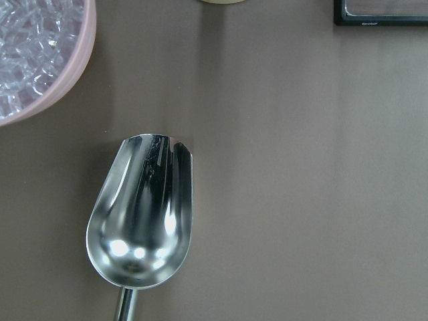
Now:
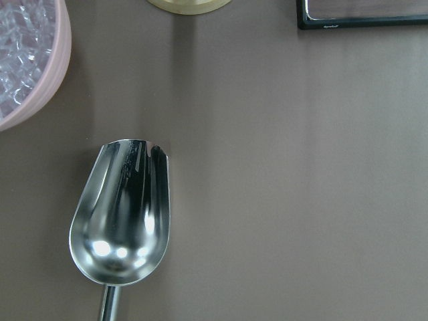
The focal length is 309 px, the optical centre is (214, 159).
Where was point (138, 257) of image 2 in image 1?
[156, 258]
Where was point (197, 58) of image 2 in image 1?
[226, 51]
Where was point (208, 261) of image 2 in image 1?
[227, 265]
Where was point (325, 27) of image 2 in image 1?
[363, 24]
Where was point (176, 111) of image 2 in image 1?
[200, 106]
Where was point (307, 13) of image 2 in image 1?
[346, 8]
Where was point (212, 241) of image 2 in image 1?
[233, 243]
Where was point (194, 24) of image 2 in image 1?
[224, 14]
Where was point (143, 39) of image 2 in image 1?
[169, 27]
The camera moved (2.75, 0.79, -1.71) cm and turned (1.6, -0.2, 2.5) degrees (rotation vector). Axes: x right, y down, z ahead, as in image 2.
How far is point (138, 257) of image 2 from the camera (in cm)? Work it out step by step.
Match in image 1: (156, 258)
Lens distortion: small
With the camera's turn undone = (156, 258) rotated by (-1.6, 0.2, -2.5) degrees = (161, 270)
Parallax in x = 161 - 138 = 23 px
Pixels from centre = 161 - 214 = -53 px
Depth = (focal length × move right - pixels from centre × move ahead) / parallax = (309 × 2.75 - (-53) × (-1.71)) / 23 = (849.75 - 90.63) / 23 = 759.12 / 23 = 33.0 cm
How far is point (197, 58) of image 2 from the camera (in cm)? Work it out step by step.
Match in image 1: (226, 51)
Lens distortion: small
With the camera's turn undone = (226, 51) rotated by (-1.6, 0.2, -2.5) degrees = (222, 60)
Parallax in x = 222 - 197 = 25 px
Pixels from centre = 222 - 214 = 8 px
Depth = (focal length × move right - pixels from centre × move ahead) / parallax = (309 × 2.75 - 8 × (-1.71)) / 25 = (849.75 - (-13.68)) / 25 = 863.43 / 25 = 34.5 cm
